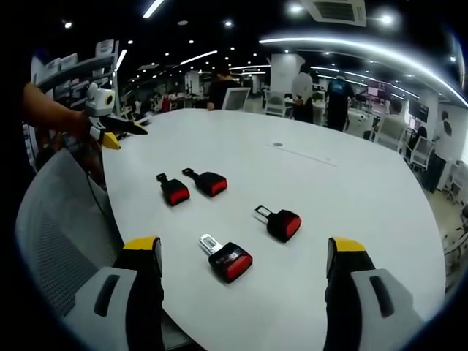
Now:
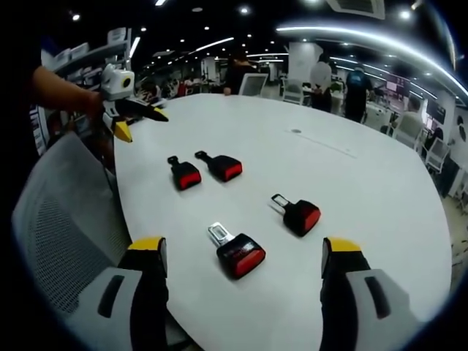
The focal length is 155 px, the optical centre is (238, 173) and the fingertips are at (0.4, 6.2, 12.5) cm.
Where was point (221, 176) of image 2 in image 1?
[207, 191]
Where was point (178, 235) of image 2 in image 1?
[171, 247]
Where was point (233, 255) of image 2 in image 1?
[224, 262]
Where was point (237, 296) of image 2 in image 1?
[229, 298]
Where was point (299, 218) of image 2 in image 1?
[281, 226]
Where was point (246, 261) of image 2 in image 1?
[235, 266]
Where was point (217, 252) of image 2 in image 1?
[209, 260]
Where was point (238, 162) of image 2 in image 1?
[223, 178]
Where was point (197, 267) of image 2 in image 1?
[191, 274]
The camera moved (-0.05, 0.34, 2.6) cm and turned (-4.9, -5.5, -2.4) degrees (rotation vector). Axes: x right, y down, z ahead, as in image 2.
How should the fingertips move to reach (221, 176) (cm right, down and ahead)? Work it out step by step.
Match in image 1: (207, 191)
Lens distortion: small
Corrected for the turn = (207, 191) rotated by (4.9, 5.5, 2.4) degrees = (222, 177)
Parallax in x = 222 - 221 = 1 px, too small to triangulate
Estimated depth ≈ 32.6 cm
Right of the camera = (x - centre x) × depth / focal length = (221 - 238) × 32.6 / 155 = -3.6 cm
Down from the camera = (y - centre y) × depth / focal length = (176 - 173) × 32.6 / 155 = 0.6 cm
From the fingertips = (right, down, depth) - fingertips = (-3.6, 0.6, 32.6) - (0.4, 6.2, 12.5) = (-4.0, -5.6, 20.1) cm
Would closing now pinch that exact spot? no
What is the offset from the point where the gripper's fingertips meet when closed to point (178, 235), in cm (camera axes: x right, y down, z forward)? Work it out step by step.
Match in image 1: (171, 247)
Lens distortion: too large to triangulate
Estimated depth ≈ 21.8 cm
Right of the camera ≈ -9.6 cm
Down from the camera ≈ 9.9 cm
From the fingertips = (right, down, depth) - fingertips = (-9.6, 9.9, 21.8) - (0.4, 6.2, 12.5) = (-10.0, 3.7, 9.3) cm
Would closing now pinch that exact spot? no
